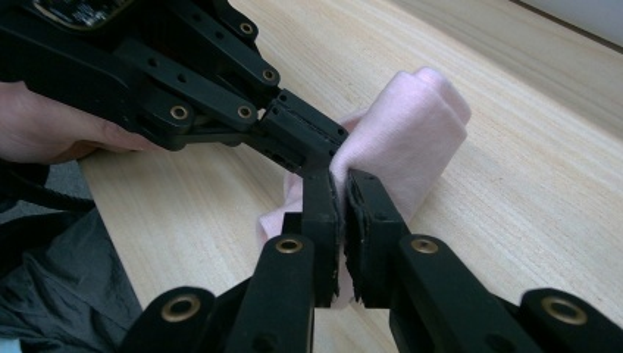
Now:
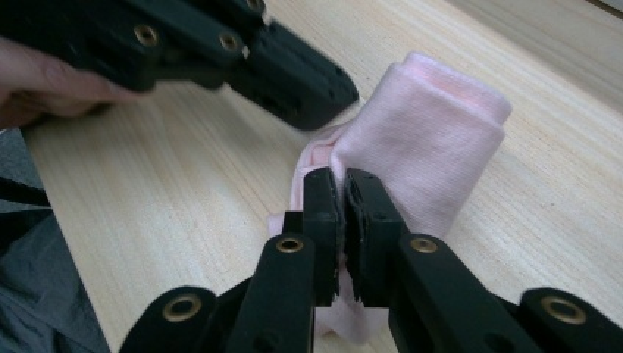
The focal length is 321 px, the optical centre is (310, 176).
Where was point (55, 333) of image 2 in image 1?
[92, 310]
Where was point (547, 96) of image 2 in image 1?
[499, 91]
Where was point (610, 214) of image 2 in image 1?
[547, 184]
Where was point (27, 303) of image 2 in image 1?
[69, 285]
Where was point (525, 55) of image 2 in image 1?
[481, 58]
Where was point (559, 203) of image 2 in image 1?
[506, 178]
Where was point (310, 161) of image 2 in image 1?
hidden
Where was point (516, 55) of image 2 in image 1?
[474, 59]
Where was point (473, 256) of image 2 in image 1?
[435, 223]
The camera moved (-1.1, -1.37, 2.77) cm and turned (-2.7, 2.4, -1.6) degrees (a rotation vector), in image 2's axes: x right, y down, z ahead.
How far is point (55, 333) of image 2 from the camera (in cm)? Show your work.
Same point in image 1: (92, 310)
Lens distortion: small
Without the rotation = (92, 310) rotated by (2.7, -2.4, 1.6) degrees = (72, 290)
Parallax in y = 290 - 333 = -43 px
Pixels from centre = 290 - 176 = 114 px
Depth = (focal length × move down - pixels from centre × move ahead) / parallax = (321 × (-1.37) - 114 × 2.77) / (-43) = (-439.77 - 315.78) / (-43) = -755.55 / (-43) = 17.6 cm
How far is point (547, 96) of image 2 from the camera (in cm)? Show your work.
Same point in image 1: (499, 91)
Lens distortion: small
Without the rotation = (499, 91) rotated by (2.7, -2.4, 1.6) degrees = (486, 82)
Parallax in x = 486 - 547 = -61 px
Pixels from centre = 486 - 310 = 176 px
Depth = (focal length × move right - pixels from centre × move ahead) / parallax = (321 × (-1.1) - 176 × 2.77) / (-61) = (-353.1 - 487.52) / (-61) = -840.62 / (-61) = 13.8 cm
